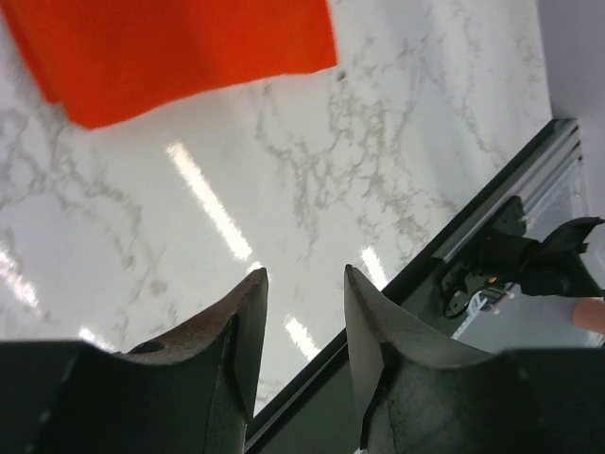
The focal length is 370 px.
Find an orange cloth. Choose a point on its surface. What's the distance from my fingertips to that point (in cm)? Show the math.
Where the fingertips would meet: pixel (303, 274), depth ≈ 14.9 cm
Orange cloth: pixel (112, 59), depth ≈ 23.1 cm
Forward = object depth - fingertip depth = 23.1 - 14.9 = 8.2 cm
Right of the fingertips ≈ -12.2 cm
Down from the fingertips ≈ -12.5 cm
Total distance = √(forward² + right² + down²) = √(8.2² + (-12.2)² + (-12.5)²) = 19.3 cm
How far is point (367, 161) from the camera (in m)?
0.381
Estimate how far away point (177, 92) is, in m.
0.256
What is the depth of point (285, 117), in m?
0.321
